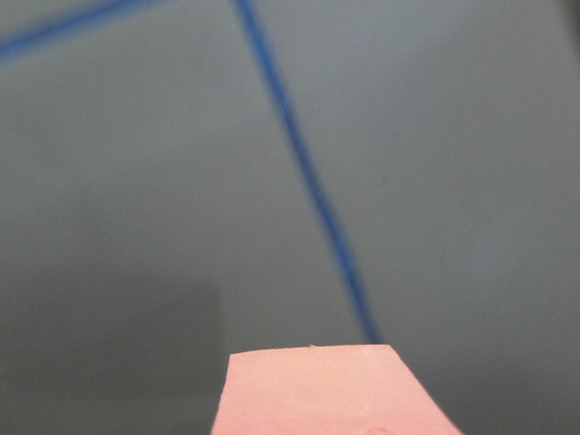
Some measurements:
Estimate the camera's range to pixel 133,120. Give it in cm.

22.9 centimeters.

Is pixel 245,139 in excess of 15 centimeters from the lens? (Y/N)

Y.

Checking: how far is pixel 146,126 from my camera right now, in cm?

23.0 centimeters.

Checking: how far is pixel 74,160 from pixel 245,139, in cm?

9.2 centimeters.

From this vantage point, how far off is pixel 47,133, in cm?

22.4 centimeters.

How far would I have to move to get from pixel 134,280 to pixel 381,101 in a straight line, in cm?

17.3 centimeters.

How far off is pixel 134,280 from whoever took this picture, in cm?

23.1 centimeters.

